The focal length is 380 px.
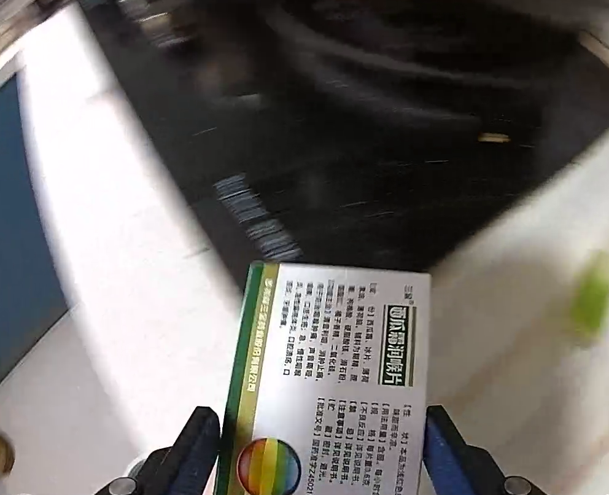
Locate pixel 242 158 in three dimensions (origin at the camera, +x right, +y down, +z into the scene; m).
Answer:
(-0.042, -0.061, 0.251)

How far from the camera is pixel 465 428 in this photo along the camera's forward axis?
166mm

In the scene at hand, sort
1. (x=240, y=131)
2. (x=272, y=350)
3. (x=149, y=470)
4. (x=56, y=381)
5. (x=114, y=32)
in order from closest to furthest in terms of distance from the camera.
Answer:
(x=149, y=470) < (x=272, y=350) < (x=240, y=131) < (x=114, y=32) < (x=56, y=381)

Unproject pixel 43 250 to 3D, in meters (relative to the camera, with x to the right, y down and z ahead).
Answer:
(-0.730, -0.022, 0.876)

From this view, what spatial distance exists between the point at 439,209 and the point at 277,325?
0.143 meters

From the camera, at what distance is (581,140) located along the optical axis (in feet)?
0.753

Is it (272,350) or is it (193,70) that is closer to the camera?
(272,350)

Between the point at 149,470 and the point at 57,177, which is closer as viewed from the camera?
the point at 149,470

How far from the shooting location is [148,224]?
0.246 meters

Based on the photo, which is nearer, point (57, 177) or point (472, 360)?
point (472, 360)

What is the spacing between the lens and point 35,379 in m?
1.053

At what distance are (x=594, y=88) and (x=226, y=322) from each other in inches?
14.63

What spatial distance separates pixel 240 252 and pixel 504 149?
18.9 cm

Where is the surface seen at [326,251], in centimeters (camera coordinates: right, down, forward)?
(1.3, 0.2, 21.3)

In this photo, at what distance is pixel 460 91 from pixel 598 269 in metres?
0.160

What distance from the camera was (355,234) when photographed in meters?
0.215

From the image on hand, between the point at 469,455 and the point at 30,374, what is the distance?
1497 mm

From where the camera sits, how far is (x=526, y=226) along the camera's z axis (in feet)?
0.678

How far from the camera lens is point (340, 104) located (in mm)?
258

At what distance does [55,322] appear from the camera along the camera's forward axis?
111.6 centimetres

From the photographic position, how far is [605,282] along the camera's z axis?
185 mm

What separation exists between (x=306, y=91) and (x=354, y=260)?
0.467 feet

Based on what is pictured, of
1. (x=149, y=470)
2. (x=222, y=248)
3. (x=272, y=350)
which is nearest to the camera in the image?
(x=149, y=470)
